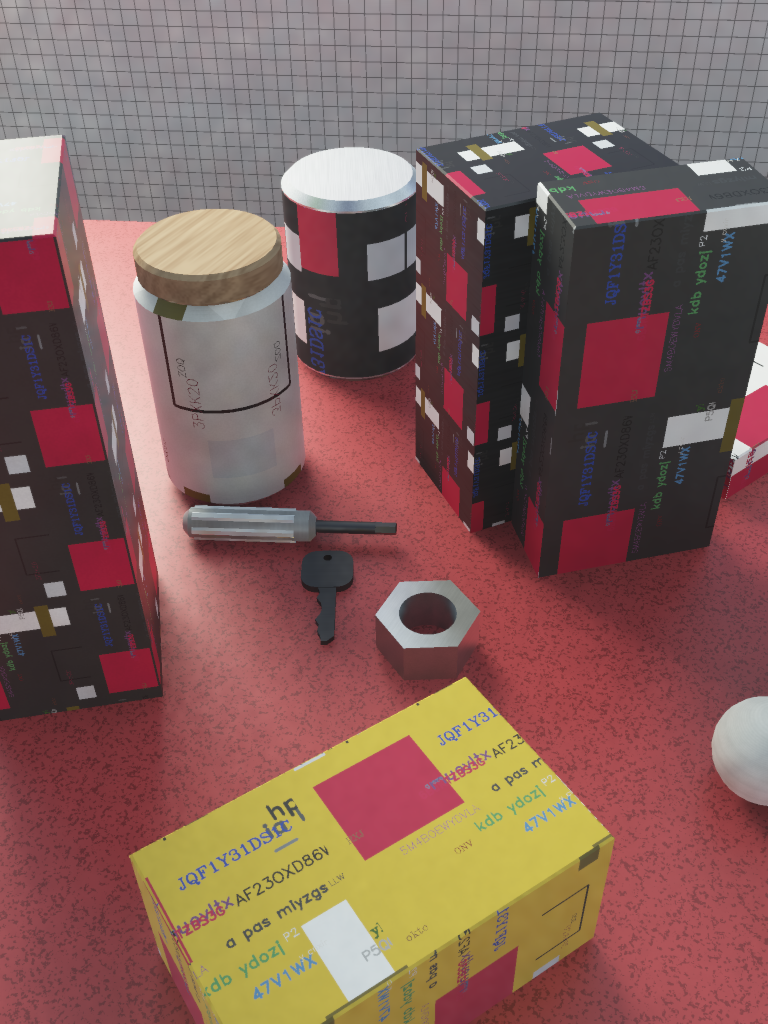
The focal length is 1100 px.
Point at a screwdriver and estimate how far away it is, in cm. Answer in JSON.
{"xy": [270, 524], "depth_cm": 52.1}
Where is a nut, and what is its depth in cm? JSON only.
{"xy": [433, 611], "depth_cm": 48.2}
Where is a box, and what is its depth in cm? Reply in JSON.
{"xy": [381, 878], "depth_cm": 32.7}
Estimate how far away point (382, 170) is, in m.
0.586
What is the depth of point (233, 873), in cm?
32.9
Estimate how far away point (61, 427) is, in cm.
36.5
